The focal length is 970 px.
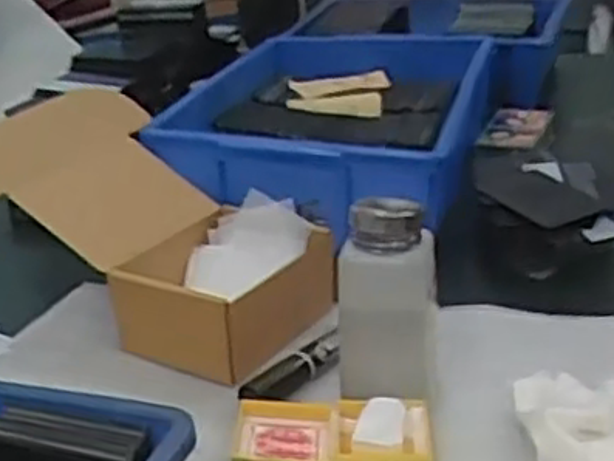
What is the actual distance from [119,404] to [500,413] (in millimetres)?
226

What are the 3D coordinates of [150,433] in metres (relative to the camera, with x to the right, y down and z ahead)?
(-0.076, 0.099, 0.469)

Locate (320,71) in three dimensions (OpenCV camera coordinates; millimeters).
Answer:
(14, -164, 1009)

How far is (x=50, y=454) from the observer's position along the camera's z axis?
0.47 metres

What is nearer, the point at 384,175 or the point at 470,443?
the point at 470,443

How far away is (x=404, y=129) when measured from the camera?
2.905 feet

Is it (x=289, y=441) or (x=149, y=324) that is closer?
(x=289, y=441)

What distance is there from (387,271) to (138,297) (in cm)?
17.3

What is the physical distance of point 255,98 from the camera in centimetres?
94.8

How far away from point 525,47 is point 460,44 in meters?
0.07

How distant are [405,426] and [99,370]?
0.21 meters

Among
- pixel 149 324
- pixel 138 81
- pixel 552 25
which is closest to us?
pixel 149 324

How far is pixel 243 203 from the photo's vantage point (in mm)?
718

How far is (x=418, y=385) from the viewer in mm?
595

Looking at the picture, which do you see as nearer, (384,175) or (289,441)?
(289,441)

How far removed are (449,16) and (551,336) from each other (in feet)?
1.91

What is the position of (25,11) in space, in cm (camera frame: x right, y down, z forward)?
(-34.8, -27.1, 118.0)

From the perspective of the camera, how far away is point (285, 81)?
38.60 inches

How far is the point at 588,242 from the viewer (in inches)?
26.81

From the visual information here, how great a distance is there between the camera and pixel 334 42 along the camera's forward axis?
1029 millimetres

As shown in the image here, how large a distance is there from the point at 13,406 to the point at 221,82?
0.49m

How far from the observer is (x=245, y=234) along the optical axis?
694 mm

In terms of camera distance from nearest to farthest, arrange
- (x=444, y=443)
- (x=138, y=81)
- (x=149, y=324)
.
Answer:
(x=444, y=443) < (x=149, y=324) < (x=138, y=81)
